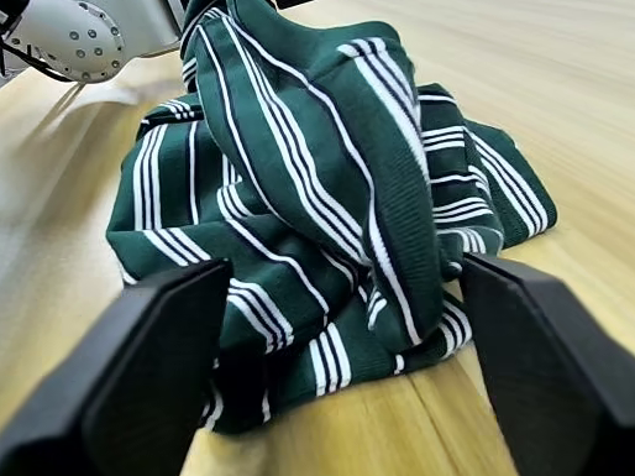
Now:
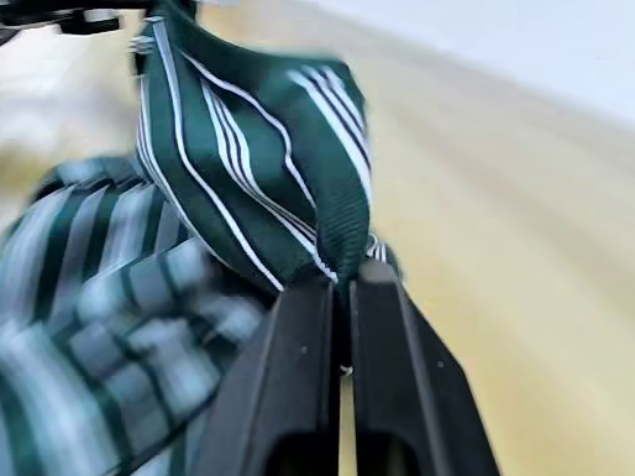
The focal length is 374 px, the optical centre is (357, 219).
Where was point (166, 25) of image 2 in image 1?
moved
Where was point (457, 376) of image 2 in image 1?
on the gripper
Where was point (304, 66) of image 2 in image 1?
on the gripper
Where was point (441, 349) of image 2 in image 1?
on the gripper
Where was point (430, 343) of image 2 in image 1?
on the gripper
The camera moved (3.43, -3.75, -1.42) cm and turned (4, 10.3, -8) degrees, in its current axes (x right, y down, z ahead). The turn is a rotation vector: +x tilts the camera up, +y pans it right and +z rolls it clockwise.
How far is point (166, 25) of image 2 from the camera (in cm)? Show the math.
Match in image 1: it moved, so can't triangulate
Depth ≈ 12.7 cm
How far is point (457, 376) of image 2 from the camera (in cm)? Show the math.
Match in image 1: it moves with the camera, so can't triangulate
Depth ≈ 6.2 cm
